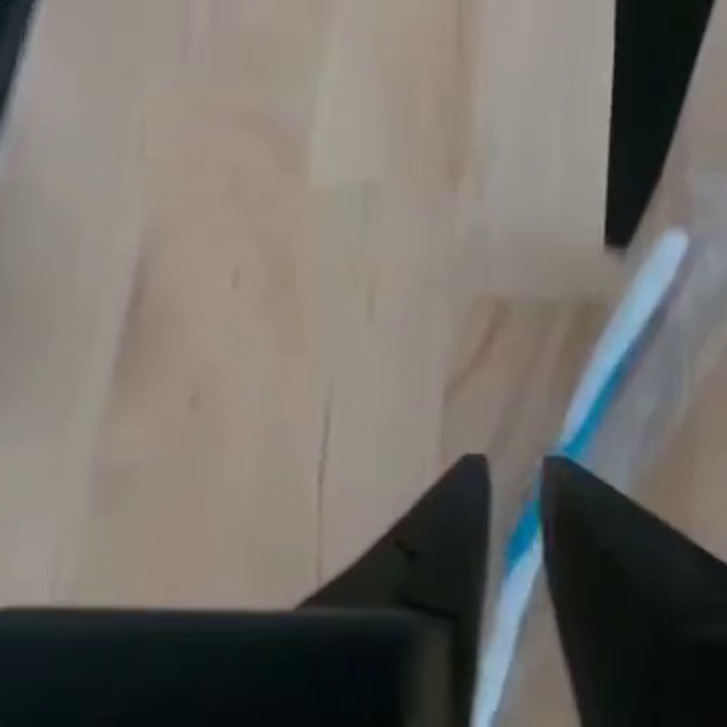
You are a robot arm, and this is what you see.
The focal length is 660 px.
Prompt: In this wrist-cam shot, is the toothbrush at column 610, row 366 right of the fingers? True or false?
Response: true

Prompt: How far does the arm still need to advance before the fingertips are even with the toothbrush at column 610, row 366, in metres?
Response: approx. 0.055 m

